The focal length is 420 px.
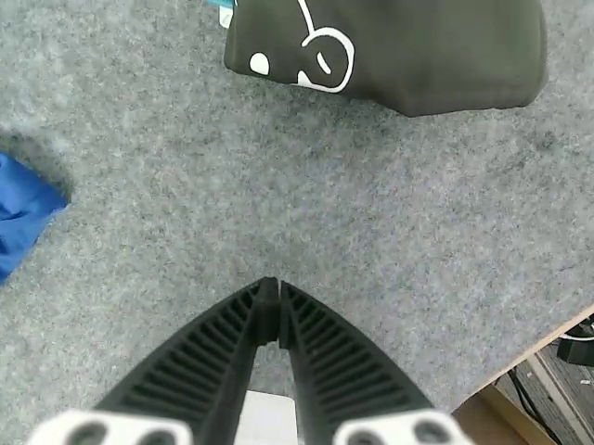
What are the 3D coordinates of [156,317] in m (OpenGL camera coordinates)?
(-0.087, -0.055, -0.244)

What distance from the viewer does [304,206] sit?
246mm

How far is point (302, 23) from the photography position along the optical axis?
0.189 metres

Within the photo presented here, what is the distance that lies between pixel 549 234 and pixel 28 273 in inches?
12.13

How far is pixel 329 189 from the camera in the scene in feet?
0.806

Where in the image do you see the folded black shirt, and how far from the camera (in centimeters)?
(418, 47), 18.5 centimeters

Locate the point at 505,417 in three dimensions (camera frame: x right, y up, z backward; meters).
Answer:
(0.184, -0.180, -0.387)

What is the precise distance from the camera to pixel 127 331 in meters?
0.244

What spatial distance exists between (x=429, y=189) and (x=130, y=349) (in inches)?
7.81

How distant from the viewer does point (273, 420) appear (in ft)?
0.738

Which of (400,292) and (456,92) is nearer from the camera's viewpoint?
(456,92)

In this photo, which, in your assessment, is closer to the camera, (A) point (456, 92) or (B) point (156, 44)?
(A) point (456, 92)

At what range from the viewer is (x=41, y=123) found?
235 millimetres

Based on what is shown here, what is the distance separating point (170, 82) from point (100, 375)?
0.173m

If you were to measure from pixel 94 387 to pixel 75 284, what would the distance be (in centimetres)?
6.2

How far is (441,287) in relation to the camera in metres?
0.254

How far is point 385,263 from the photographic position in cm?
25.1
